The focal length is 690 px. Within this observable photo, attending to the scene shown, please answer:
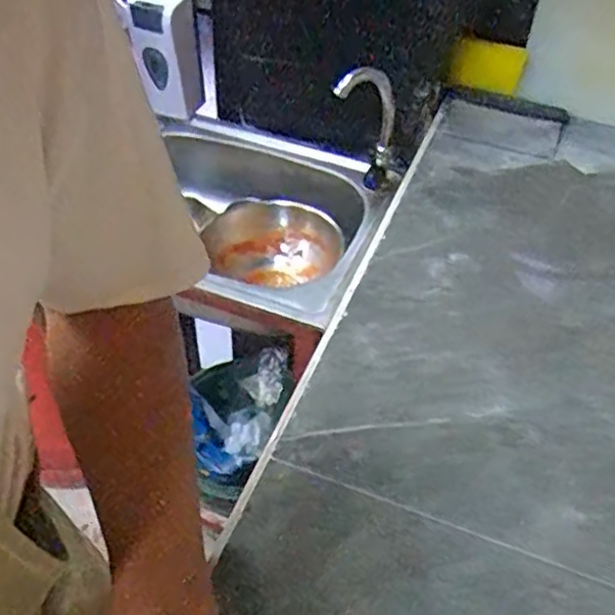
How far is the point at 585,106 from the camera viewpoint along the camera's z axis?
1.016 m

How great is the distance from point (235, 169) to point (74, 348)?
679mm

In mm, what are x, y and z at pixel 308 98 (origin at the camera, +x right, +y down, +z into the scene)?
(1, -312, 1035)

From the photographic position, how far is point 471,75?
969 mm

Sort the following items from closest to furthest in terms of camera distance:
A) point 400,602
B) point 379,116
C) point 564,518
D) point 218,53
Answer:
point 400,602
point 564,518
point 379,116
point 218,53

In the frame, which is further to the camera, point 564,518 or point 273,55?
point 273,55

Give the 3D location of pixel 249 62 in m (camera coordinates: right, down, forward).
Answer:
(-0.089, -0.376, 1.066)

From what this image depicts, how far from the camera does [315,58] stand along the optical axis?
99.7 cm

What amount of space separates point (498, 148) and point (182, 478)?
2.080ft

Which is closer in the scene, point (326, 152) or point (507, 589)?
point (507, 589)

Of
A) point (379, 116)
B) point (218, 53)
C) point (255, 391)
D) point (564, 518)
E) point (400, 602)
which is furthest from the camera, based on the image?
point (255, 391)

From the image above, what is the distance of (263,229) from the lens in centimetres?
109.0

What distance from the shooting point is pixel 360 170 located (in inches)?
39.83

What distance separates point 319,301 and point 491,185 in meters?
0.267

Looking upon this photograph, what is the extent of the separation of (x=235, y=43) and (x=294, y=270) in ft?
1.178

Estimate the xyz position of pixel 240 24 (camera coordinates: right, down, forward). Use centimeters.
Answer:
(-10.0, -42.6, 104.1)

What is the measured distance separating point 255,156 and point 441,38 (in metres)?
0.324

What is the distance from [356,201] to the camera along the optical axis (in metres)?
1.016

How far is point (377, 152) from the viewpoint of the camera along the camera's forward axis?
38.28 inches

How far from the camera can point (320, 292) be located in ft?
2.904

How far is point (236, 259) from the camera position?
3.622ft

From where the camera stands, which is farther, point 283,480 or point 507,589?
point 283,480

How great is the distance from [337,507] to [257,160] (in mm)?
655
